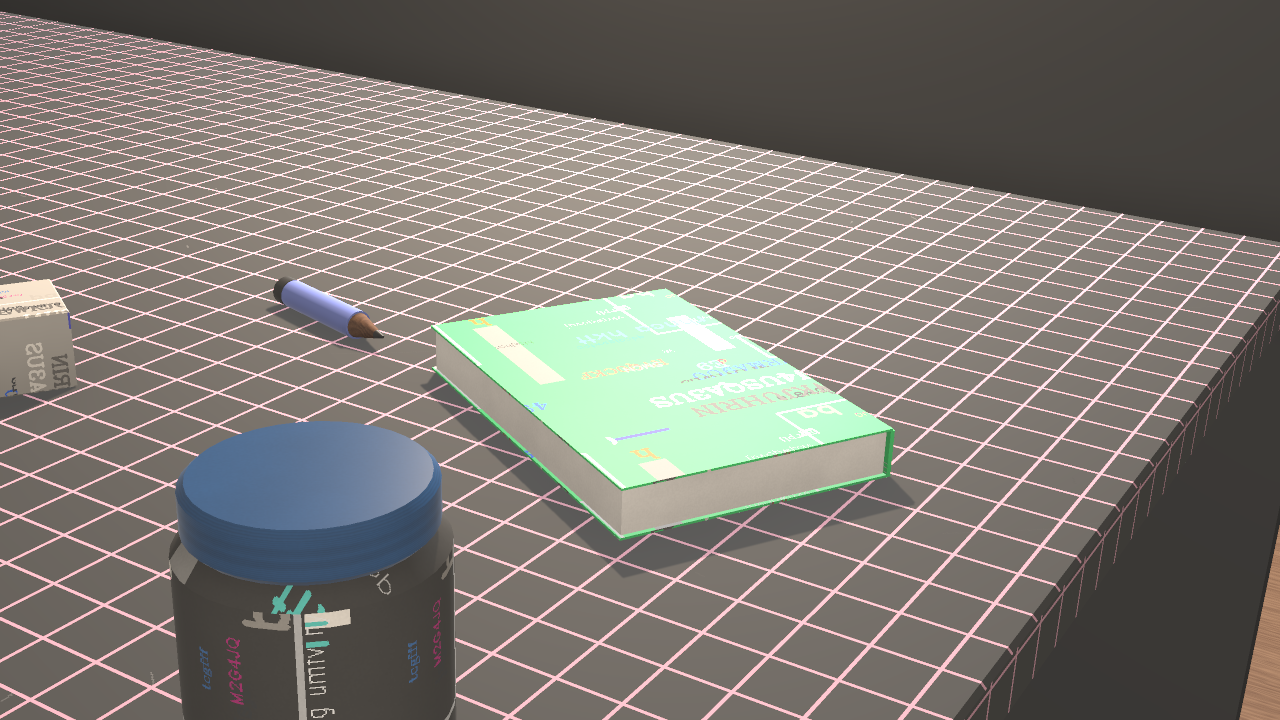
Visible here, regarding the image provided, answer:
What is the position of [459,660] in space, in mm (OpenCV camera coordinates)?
(-58, 97, 512)

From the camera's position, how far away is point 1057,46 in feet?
3.28

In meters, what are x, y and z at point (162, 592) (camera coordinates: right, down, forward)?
(-0.164, 0.080, 0.545)

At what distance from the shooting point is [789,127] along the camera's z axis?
1.12 meters

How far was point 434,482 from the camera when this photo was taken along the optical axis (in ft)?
1.32

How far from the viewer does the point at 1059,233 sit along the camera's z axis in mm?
967

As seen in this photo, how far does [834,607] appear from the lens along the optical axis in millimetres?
551

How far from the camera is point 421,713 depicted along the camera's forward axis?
1.336ft

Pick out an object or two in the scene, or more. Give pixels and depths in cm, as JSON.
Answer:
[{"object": "marker", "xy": [325, 309], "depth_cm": 77.4}]

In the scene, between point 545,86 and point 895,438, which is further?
point 545,86

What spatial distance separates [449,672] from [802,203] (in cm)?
63.7

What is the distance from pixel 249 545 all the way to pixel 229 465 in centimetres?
3.7

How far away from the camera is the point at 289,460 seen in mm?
409

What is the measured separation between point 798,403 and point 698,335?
84mm

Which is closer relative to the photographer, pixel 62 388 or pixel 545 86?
pixel 62 388

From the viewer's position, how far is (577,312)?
751 millimetres

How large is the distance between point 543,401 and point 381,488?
0.26 meters

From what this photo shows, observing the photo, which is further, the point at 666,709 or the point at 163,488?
the point at 163,488
